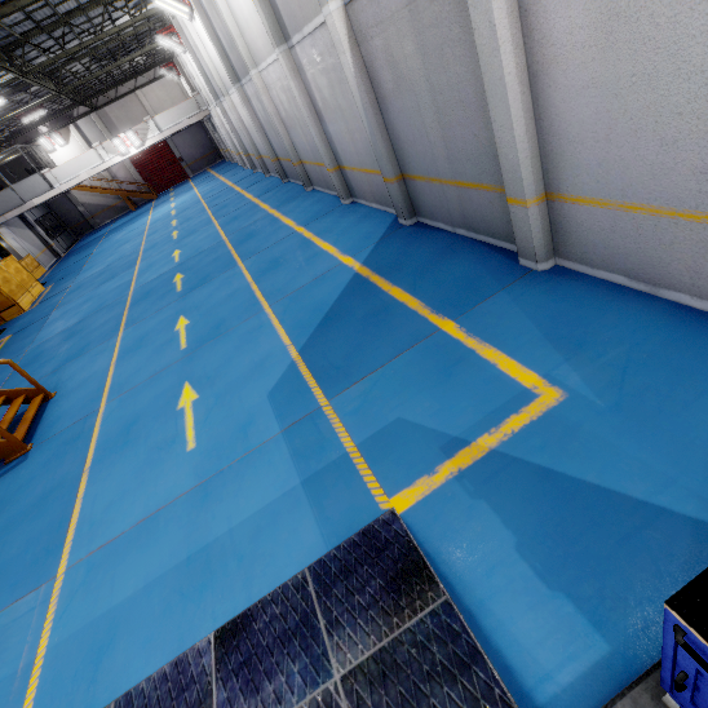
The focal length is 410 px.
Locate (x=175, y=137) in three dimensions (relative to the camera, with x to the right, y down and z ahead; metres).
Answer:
(-17.24, -20.88, 40.26)

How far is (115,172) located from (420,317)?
44.2 metres

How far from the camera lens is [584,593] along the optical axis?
286 cm

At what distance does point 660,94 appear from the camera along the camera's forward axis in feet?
11.5

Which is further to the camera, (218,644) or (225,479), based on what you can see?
(225,479)

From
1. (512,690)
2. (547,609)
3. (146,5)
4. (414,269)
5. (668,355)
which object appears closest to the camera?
(512,690)

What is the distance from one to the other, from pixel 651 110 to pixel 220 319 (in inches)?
328

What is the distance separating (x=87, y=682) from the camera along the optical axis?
12.9ft

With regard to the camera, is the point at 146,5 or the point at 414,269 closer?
the point at 414,269

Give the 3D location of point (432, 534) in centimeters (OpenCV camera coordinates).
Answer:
(69, 160, 364)

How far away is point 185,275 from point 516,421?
490 inches

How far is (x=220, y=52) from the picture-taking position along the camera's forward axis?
1630cm

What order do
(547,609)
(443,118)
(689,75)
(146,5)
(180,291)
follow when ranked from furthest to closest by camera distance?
1. (146,5)
2. (180,291)
3. (443,118)
4. (689,75)
5. (547,609)

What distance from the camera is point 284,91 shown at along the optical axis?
40.8ft

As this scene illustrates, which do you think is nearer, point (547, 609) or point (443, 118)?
point (547, 609)

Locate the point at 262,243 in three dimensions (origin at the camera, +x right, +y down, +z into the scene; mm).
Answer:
(-2829, -3440, 12942)

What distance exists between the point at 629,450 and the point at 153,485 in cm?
577

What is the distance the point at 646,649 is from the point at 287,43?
12.6 meters

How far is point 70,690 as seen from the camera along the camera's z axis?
3.95m

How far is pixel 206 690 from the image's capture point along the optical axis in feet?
11.1

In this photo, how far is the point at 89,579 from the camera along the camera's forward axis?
495 cm

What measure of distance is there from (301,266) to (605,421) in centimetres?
769

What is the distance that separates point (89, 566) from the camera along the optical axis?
5.12 meters
